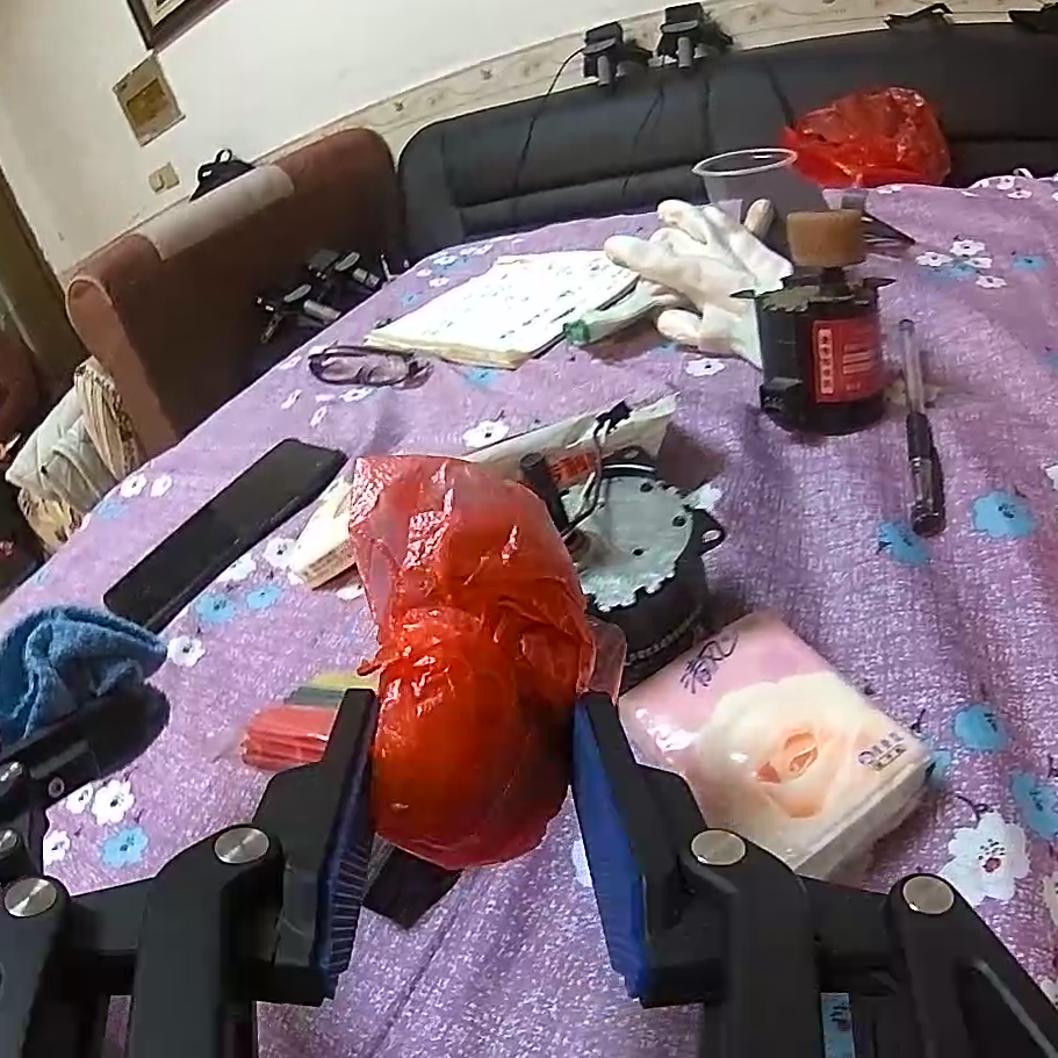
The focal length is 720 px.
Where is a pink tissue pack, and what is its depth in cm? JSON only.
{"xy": [783, 768], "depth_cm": 15.7}
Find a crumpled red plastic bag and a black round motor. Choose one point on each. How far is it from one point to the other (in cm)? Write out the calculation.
Crumpled red plastic bag: at (481, 652), depth ≈ 11.0 cm
Black round motor: at (649, 570), depth ≈ 19.4 cm
Gap across the image ≈ 4.9 cm
Depth gap = 19.4 − 11.0 = 8.4 cm
Straight-line distance = √(gap across the image² + depth gap²) = √(4.9² + 8.4²) = 9.7 cm
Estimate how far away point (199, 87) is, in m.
1.993
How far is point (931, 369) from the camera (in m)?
0.292
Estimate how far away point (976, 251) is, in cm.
37.5
